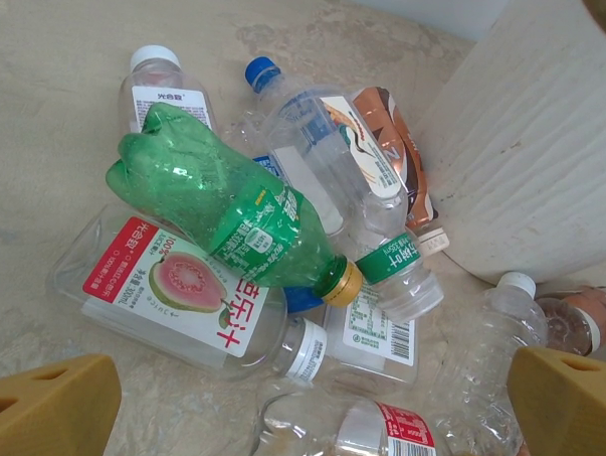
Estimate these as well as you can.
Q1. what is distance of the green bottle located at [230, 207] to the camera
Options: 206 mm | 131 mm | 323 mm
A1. 206 mm

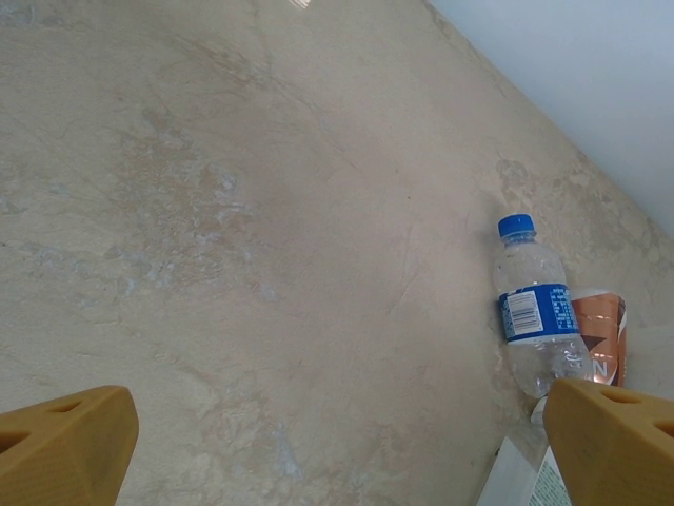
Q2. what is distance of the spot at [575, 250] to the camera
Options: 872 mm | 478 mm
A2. 478 mm

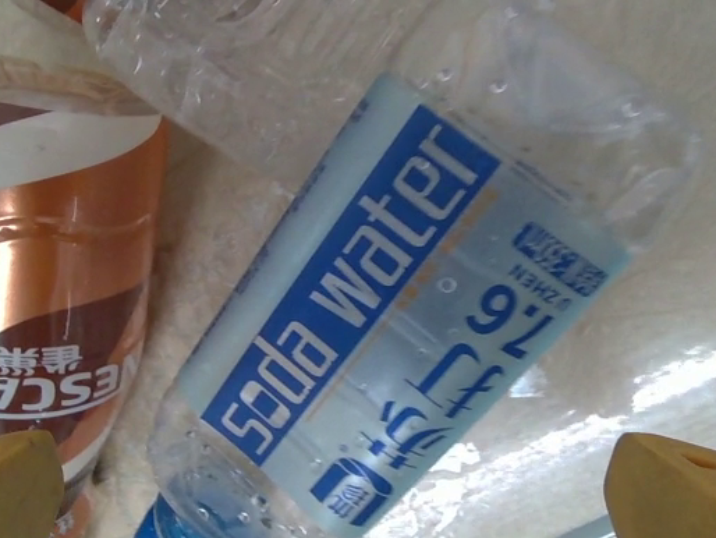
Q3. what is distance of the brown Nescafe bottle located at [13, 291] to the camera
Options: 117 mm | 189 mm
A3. 117 mm

